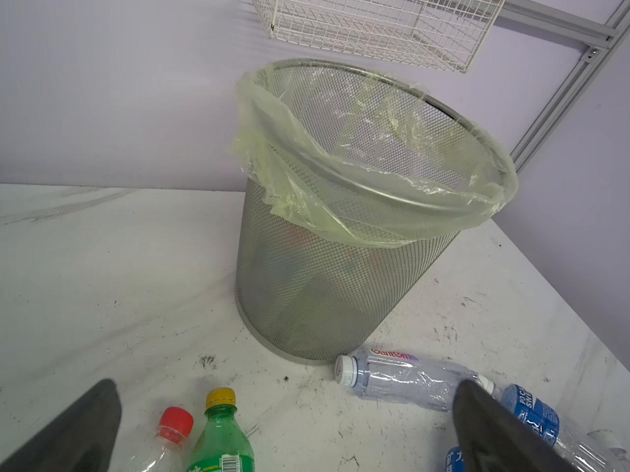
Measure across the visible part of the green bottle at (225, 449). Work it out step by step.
Physical size ~ 5.3 cm
Edges: (193, 449), (251, 449)
Apparent size = 251 - 193 = 58 px
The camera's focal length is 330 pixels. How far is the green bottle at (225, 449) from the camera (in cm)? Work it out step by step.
Distance from the camera = focal length * physical size / apparent size = 330 * 5.3 / 58 = 30.2 cm
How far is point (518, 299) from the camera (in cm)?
62.3
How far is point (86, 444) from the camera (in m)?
0.079
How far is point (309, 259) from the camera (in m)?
0.309
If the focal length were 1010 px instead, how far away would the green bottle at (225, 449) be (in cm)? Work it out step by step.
Distance from the camera = focal length * physical size / apparent size = 1010 * 5.3 / 58 = 92.3 cm
